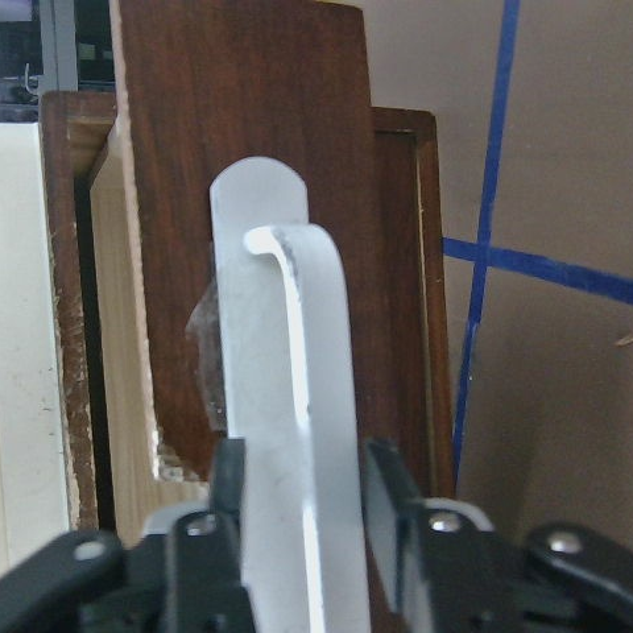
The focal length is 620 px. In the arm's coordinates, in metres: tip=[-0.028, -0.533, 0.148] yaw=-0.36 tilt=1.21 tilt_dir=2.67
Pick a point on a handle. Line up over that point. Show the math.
Handle: at (282, 437)
Spot straight below the gripper: (306, 463)
Gap right in the picture ≈ -0.010 m
Gap up in the picture ≈ 0.005 m
Picture right, in the arm's axes = (cos(yaw), sin(yaw)) = (cos(-0.36), sin(-0.36)) = (0.936, -0.352)
Picture up, in the arm's axes = (-sin(yaw), cos(yaw)) = (0.352, 0.936)
Move = gap right · picture right + gap up · picture up = -0.010 · (0.936, -0.352) + 0.005 · (0.352, 0.936) = (-0.008, 0.008) m
Goal = tip + move = (-0.028, -0.533) + (-0.008, 0.008) = (-0.036, -0.525) m
Distance to move = √((-0.008)² + 0.008²) = 0.011 m
Lined up before moving (within 0.02 m)? 0.011 < 0.02, so yes
